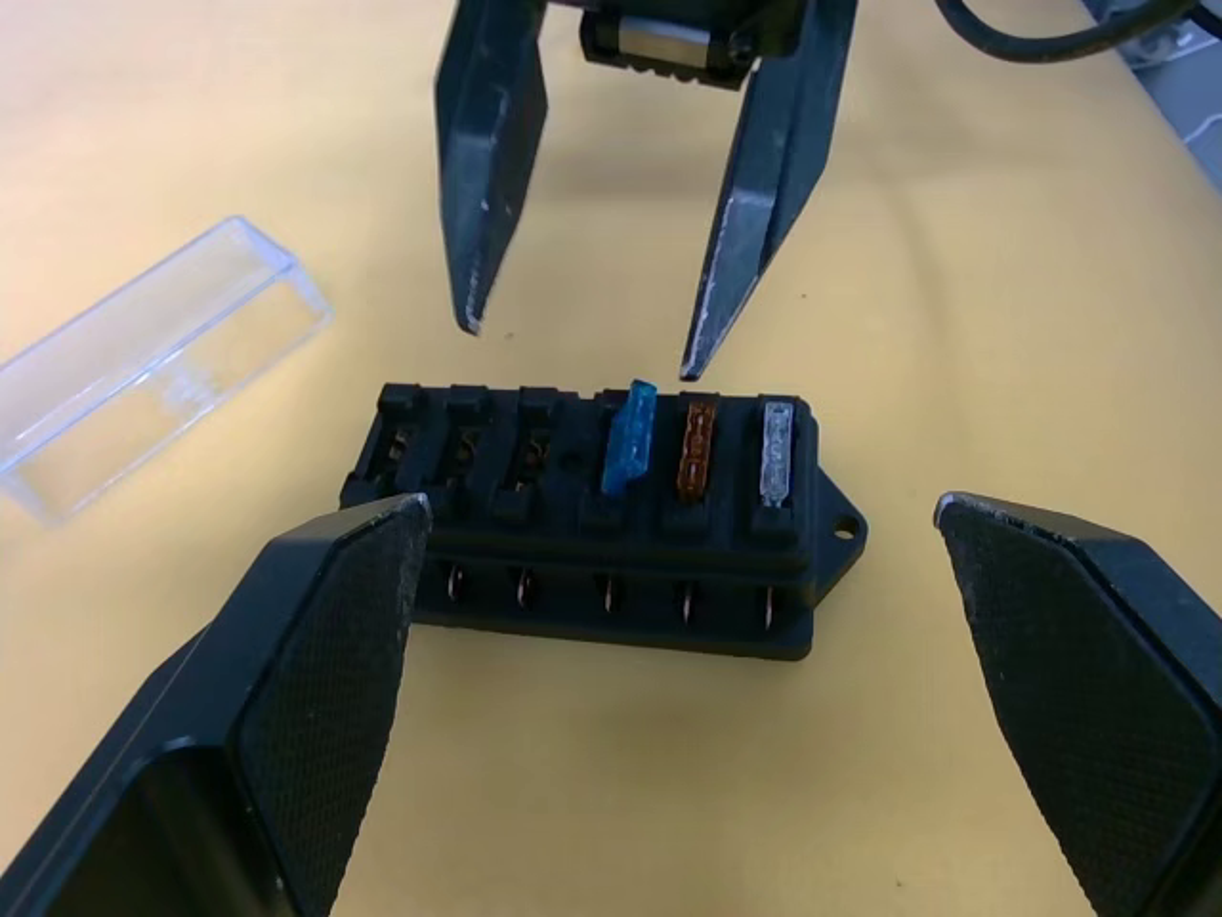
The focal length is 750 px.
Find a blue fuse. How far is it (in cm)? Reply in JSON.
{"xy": [631, 436], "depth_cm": 13.2}
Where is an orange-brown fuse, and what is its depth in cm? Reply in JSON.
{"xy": [699, 444], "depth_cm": 13.0}
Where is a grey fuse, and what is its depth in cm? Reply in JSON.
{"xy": [776, 451], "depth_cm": 12.7}
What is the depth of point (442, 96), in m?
0.131
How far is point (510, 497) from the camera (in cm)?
13.3
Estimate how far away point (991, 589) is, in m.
0.088
